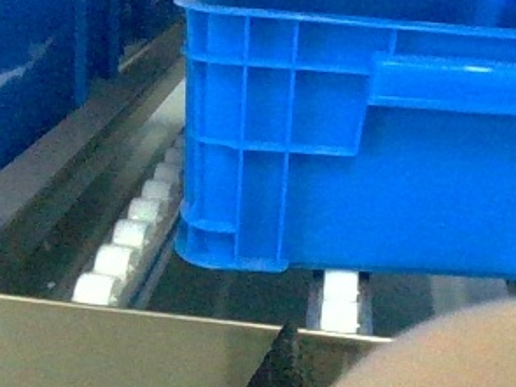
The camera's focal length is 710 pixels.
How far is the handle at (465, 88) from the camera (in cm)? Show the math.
Physical size ≈ 2.8 cm
Opposite edges: (464, 113), (468, 60)
Size in the image = √((468 - 464)² + (113 - 60)²) = 53 px
Distance = focal length × physical size / size in the image = 710 × 2.8 / 53 = 37.5 cm
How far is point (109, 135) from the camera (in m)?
0.65
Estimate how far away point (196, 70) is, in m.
0.40
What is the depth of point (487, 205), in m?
0.43
